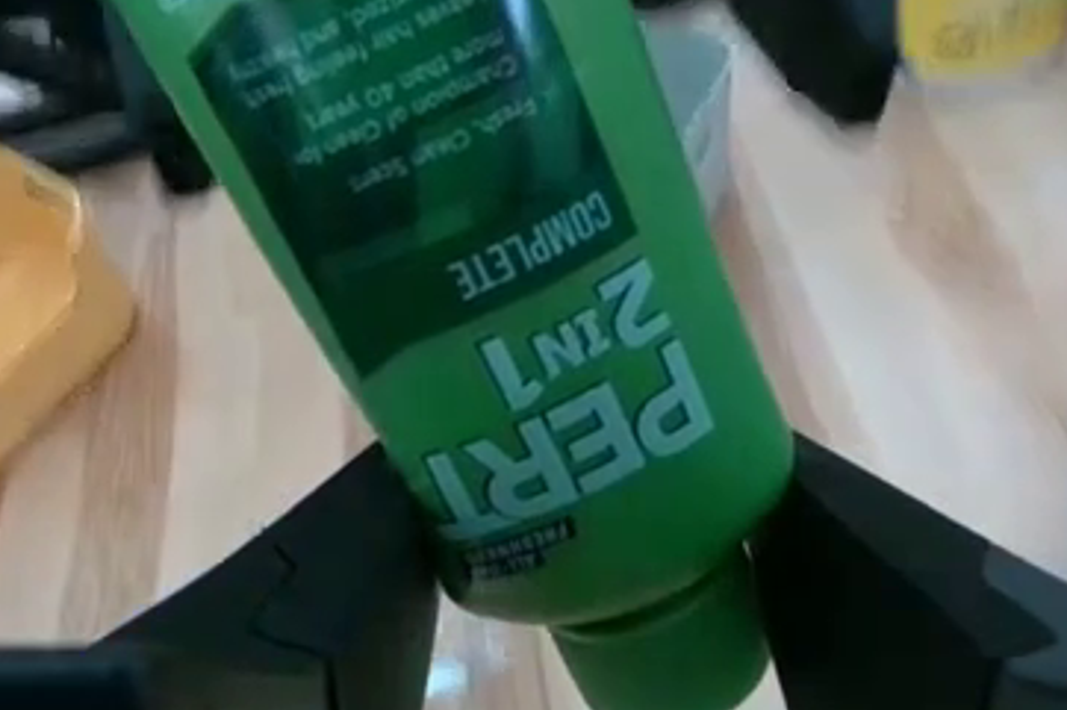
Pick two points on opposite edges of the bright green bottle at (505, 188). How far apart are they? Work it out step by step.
Real size ~ 3.5 cm
Endpoints: (295, 308), (664, 98)
Size in pixels = sqrt((664 - 295)**2 + (308 - 98)**2) = 425 px
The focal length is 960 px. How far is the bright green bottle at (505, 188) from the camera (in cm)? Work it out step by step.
Depth = focal length * real size / size in pixels = 960 * 3.5 / 425 = 7.9 cm
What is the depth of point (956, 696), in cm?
6.2
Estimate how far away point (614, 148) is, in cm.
7.5
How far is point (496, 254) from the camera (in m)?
0.07
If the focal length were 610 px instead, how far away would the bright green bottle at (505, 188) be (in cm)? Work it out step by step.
Depth = focal length * real size / size in pixels = 610 * 3.5 / 425 = 5.0 cm
